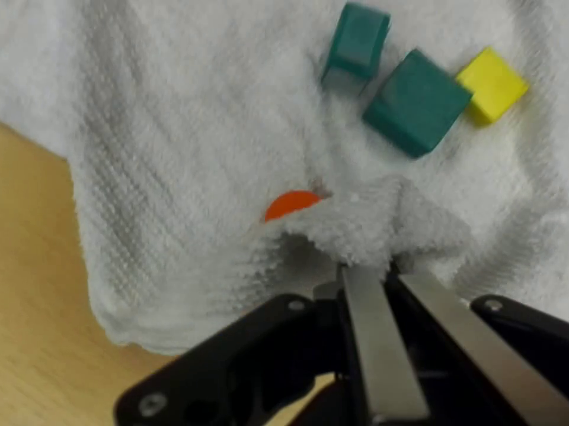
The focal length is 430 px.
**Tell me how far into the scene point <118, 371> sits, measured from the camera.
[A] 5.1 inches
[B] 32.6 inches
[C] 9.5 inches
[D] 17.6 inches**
[C] 9.5 inches

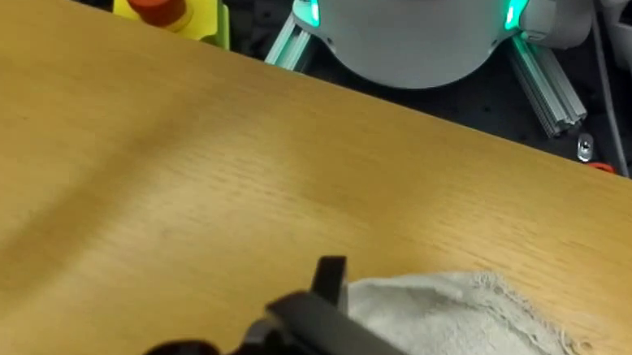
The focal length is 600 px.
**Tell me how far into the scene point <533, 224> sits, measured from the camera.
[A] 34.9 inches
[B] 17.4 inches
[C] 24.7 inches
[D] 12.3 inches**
[D] 12.3 inches

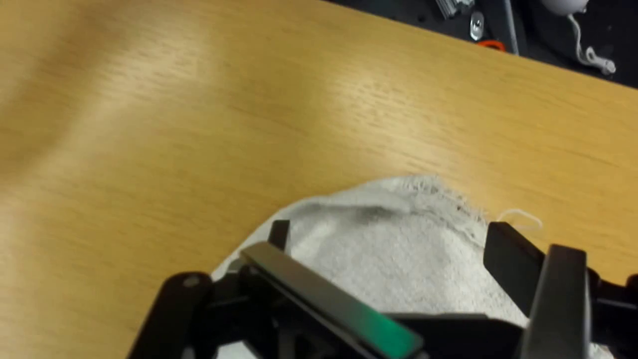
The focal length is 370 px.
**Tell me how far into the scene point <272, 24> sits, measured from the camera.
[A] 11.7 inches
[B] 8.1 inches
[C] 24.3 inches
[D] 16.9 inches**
[B] 8.1 inches

